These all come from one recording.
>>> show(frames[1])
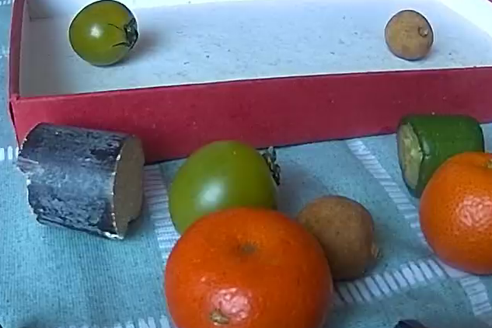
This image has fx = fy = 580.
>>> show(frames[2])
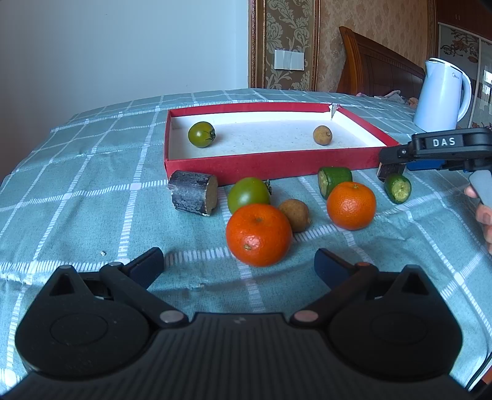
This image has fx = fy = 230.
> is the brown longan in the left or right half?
right
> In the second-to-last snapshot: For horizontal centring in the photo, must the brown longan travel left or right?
left
